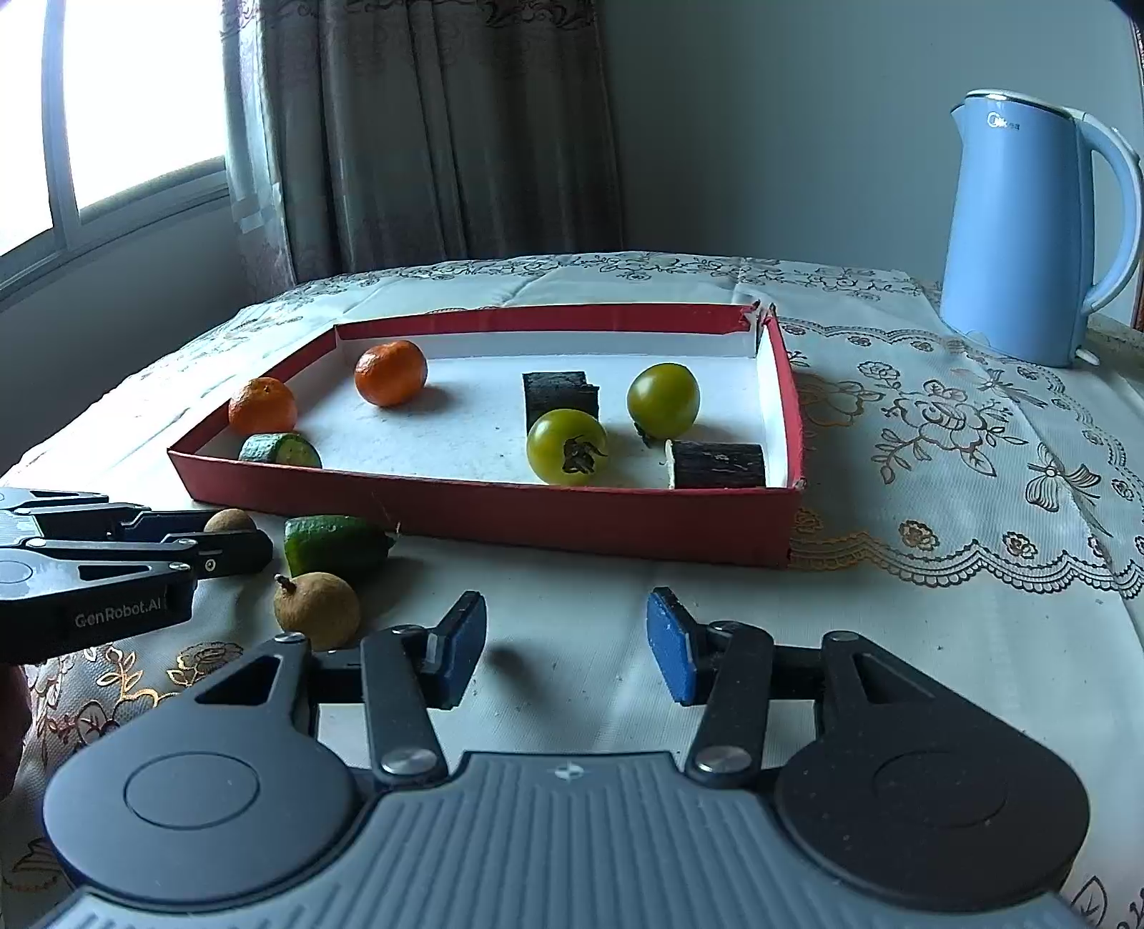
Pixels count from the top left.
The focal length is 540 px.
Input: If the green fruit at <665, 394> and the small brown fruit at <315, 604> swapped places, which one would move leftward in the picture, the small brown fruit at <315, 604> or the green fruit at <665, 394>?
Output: the green fruit
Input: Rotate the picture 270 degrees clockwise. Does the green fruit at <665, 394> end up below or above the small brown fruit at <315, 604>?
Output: above
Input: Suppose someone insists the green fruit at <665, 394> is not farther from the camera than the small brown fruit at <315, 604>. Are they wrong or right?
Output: wrong
